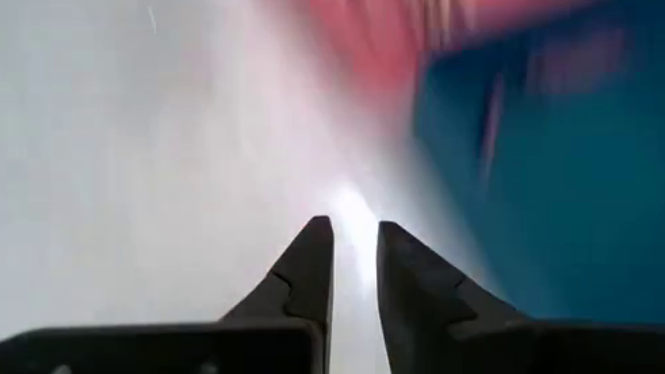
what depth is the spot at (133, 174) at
Maybe 26.0 centimetres.

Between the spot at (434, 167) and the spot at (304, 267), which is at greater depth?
The spot at (434, 167), I'd say.

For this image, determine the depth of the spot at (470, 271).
That's 25.6 centimetres.

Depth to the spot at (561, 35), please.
Somewhere near 29.5 centimetres.

